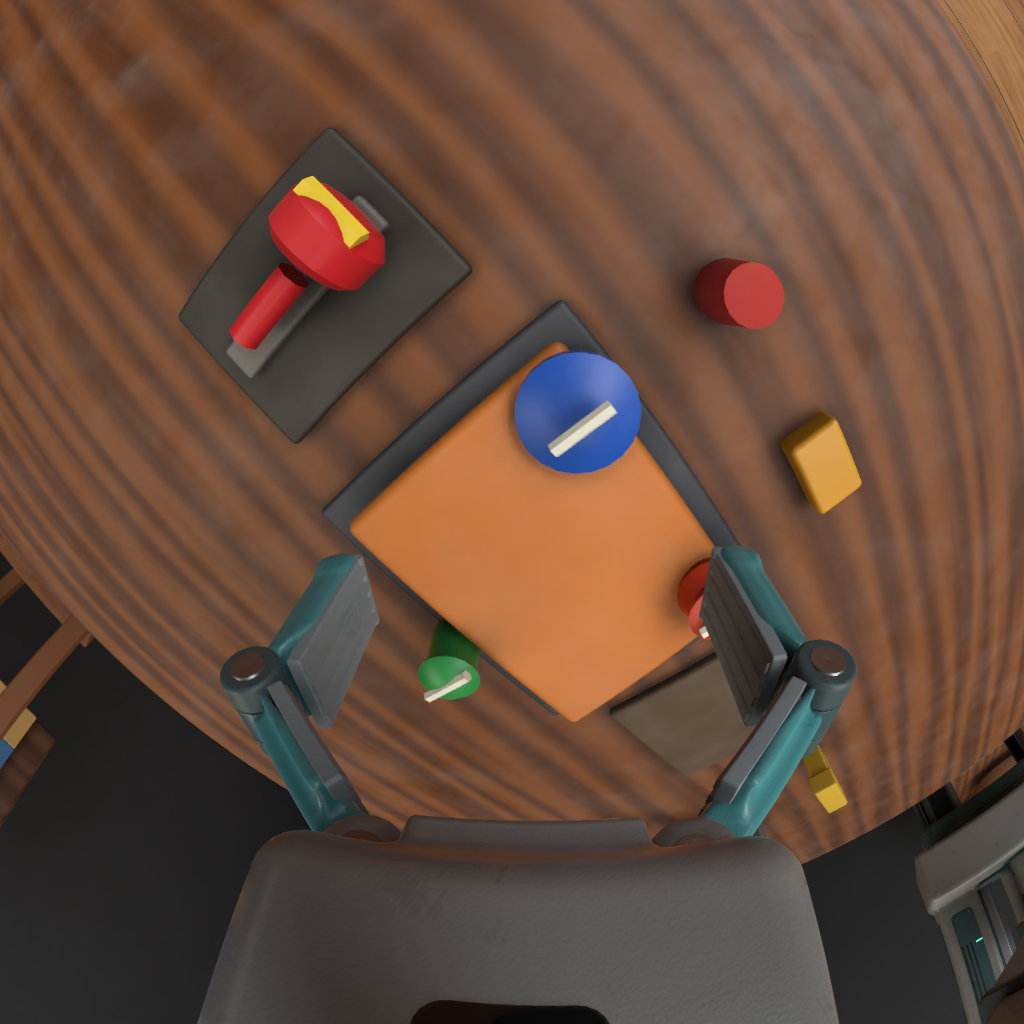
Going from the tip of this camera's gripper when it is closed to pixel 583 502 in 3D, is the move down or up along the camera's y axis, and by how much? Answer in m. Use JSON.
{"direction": "up", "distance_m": 0.025}

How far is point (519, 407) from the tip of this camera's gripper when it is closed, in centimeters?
8.5

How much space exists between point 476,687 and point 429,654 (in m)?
0.029

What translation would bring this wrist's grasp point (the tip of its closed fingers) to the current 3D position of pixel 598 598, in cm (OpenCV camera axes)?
(3.6, 2.2, 10.2)

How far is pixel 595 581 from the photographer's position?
233 millimetres

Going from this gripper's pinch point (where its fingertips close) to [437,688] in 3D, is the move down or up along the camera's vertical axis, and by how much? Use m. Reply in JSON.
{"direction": "down", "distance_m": 0.067}

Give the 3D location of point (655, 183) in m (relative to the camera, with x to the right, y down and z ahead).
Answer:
(0.060, -0.137, 0.164)

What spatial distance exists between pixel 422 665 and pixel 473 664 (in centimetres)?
2.5

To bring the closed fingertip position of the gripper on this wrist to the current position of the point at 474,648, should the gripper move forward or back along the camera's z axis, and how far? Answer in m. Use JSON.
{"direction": "forward", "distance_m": 0.110}

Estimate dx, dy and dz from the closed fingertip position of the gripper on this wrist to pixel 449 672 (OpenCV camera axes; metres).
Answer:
(-0.037, 0.057, 0.090)

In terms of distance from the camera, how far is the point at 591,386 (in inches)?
7.12

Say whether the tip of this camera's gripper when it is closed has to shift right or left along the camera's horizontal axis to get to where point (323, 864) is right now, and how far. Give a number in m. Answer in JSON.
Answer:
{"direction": "left", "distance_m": 0.029}

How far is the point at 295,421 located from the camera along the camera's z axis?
21.3 cm

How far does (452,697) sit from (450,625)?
38 millimetres

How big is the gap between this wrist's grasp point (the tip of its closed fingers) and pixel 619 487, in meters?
0.097

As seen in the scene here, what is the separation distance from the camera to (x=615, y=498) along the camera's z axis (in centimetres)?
21.8

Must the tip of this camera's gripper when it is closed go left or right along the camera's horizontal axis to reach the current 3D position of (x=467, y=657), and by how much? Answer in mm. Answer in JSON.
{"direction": "left", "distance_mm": 29}

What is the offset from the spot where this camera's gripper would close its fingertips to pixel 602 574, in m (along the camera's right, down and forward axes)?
(0.037, 0.010, 0.097)

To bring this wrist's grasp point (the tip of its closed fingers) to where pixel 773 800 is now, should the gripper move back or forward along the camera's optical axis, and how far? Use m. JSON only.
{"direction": "back", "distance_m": 0.069}

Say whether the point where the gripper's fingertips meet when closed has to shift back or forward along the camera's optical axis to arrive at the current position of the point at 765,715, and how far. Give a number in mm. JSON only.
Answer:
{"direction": "back", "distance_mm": 58}
